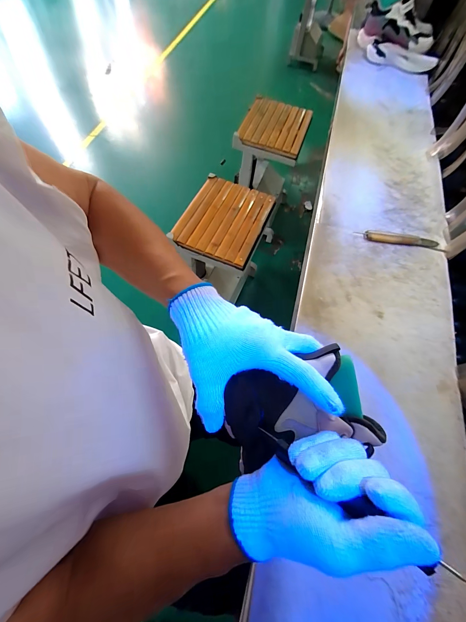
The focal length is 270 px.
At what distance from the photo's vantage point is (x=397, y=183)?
2.506 ft

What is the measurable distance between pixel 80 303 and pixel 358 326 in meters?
0.476

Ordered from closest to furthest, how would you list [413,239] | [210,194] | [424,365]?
[424,365] → [413,239] → [210,194]

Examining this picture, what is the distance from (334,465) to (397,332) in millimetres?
400

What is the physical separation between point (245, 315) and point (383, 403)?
0.332 metres

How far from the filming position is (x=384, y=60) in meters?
1.122

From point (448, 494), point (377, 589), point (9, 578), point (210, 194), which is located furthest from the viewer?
point (210, 194)

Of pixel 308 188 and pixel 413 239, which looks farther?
pixel 308 188

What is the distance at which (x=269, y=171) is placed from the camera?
163.6 centimetres

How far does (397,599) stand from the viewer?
0.329m

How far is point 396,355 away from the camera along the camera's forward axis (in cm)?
50.7

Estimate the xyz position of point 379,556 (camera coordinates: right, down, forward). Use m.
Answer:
(0.097, 0.163, 0.173)

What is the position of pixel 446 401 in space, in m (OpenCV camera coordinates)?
(0.364, 0.158, 0.468)

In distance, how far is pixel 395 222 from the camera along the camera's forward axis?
686 millimetres

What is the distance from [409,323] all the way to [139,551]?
56.6 centimetres

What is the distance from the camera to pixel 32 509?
155 mm

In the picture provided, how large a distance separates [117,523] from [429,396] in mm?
508

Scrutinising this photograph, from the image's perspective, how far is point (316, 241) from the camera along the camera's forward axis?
632 millimetres

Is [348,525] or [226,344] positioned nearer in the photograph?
[348,525]

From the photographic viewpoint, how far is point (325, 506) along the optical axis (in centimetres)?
20.5

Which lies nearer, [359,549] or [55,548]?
[359,549]

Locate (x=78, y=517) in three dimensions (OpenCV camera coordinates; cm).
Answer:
(-14.3, 19.3, 23.6)

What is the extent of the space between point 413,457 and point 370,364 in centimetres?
15.3
